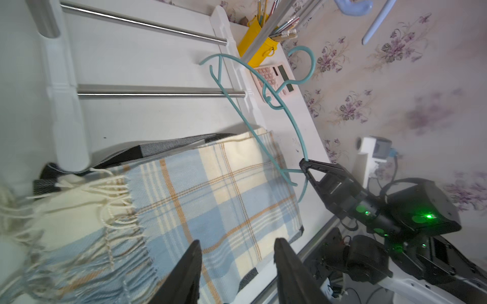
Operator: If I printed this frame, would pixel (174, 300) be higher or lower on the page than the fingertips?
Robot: lower
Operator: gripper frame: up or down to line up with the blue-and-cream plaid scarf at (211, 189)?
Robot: down
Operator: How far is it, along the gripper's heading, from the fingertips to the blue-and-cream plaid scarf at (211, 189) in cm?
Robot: about 20.7 centimeters
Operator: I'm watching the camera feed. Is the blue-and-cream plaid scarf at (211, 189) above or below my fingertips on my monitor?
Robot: above
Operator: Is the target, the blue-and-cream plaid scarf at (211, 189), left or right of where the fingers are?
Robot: left
